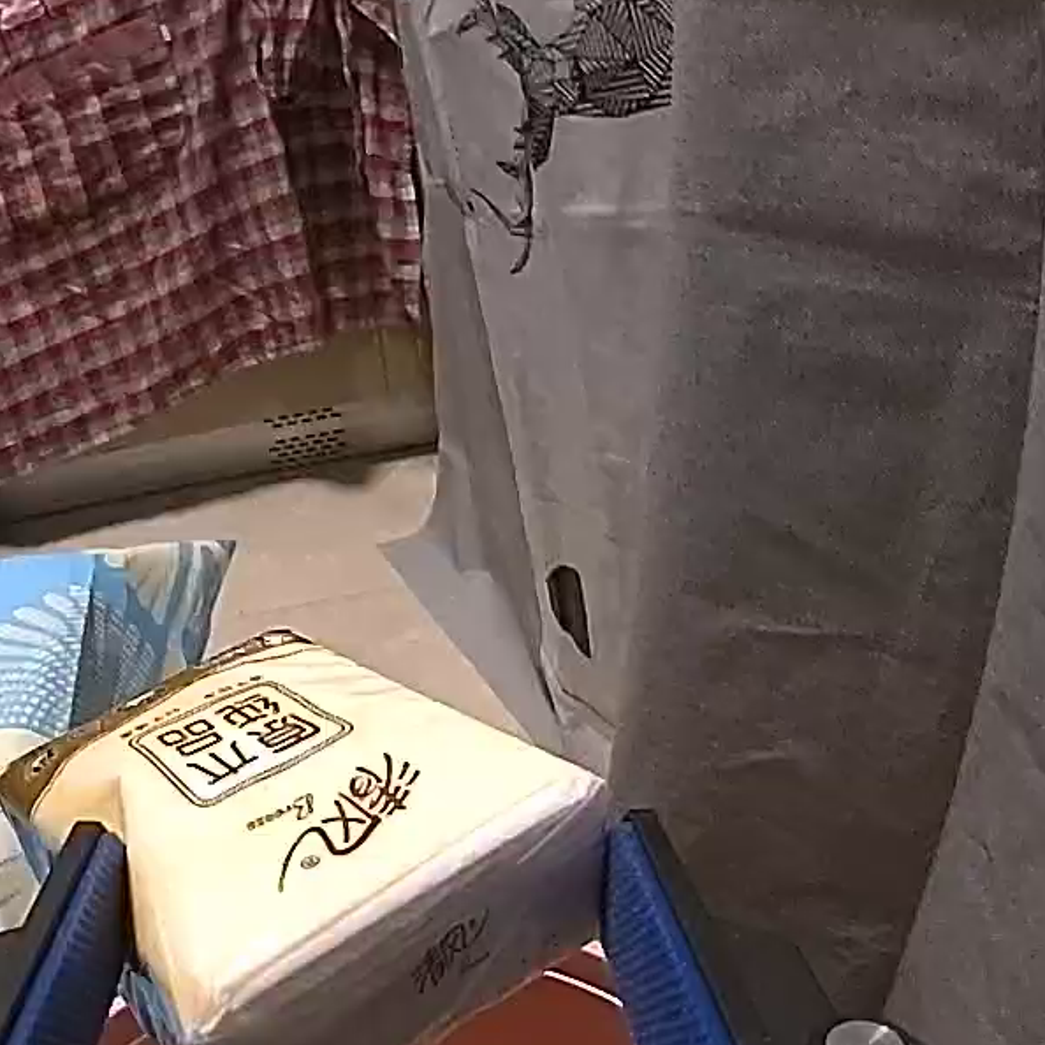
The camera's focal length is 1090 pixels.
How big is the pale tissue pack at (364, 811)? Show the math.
Actual span ~ 4.8 cm
Edge pixels: (137, 958), (494, 728)
Span in pixels = sqrt((494 - 137)**2 + (958 - 728)**2) = 425 px
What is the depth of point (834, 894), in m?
0.320
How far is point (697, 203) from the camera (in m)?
0.274
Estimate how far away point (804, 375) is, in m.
0.267
